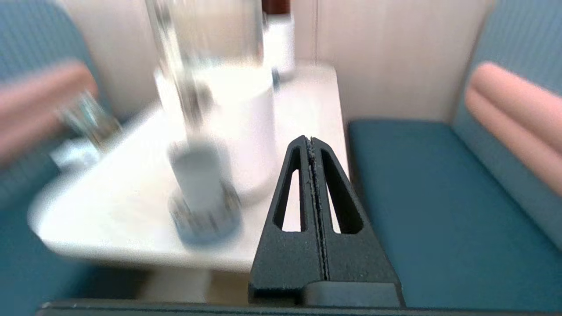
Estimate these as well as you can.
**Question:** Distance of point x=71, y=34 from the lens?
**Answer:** 142.9 cm

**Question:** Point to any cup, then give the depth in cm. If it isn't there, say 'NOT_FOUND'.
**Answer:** x=197, y=175, 43.6 cm

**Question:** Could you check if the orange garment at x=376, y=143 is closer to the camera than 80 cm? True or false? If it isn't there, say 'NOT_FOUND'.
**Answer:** NOT_FOUND

